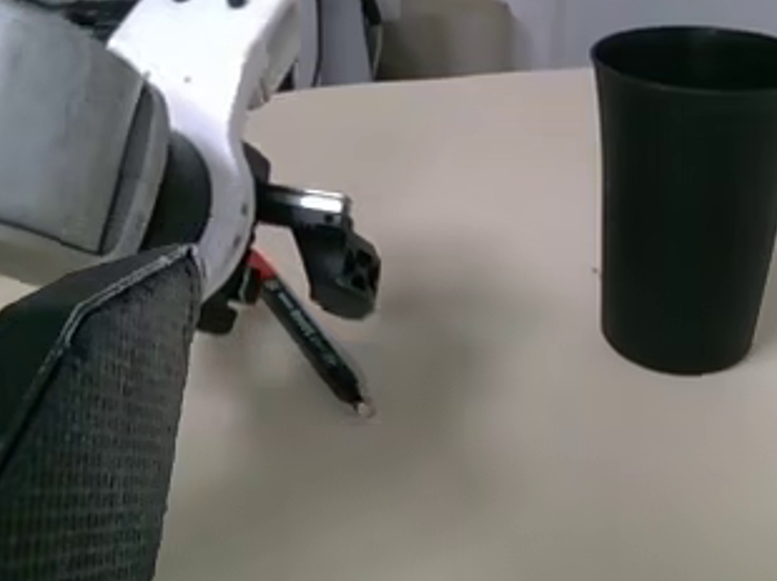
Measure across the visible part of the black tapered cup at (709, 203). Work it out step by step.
Real size ≈ 12.9 cm
Endpoints: (709, 28), (709, 371)
Size in pixels = 371 - 28 = 343 px
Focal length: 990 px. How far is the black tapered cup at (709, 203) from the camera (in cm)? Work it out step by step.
Distance = focal length × real size / size in pixels = 990 × 12.9 / 343 = 37.2 cm
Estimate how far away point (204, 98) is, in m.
0.269
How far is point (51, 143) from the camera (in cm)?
20.3
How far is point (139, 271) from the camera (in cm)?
8.7
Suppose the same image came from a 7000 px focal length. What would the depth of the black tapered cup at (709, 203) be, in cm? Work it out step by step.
Distance = focal length × real size / size in pixels = 7000 × 12.9 / 343 = 263.3 cm
